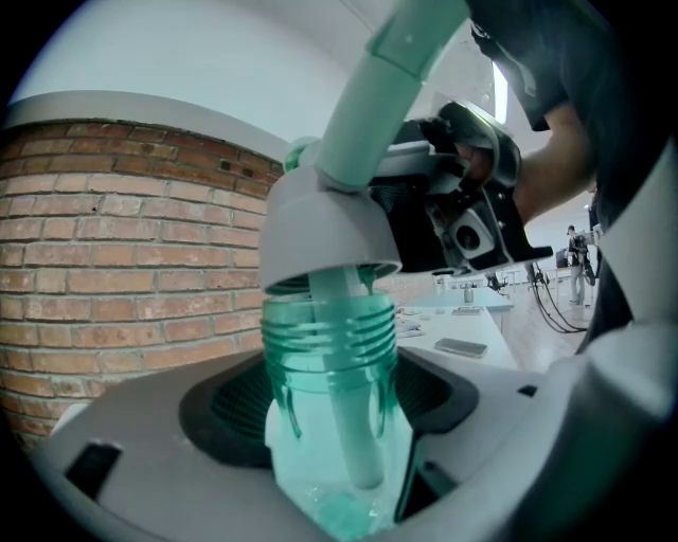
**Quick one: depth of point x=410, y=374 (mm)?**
65 millimeters

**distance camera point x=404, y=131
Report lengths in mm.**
69 millimeters

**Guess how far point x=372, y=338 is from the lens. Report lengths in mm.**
62 millimeters

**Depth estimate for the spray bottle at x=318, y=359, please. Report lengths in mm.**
58 millimeters

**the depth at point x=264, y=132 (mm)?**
347 millimeters

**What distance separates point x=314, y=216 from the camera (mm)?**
58 millimeters

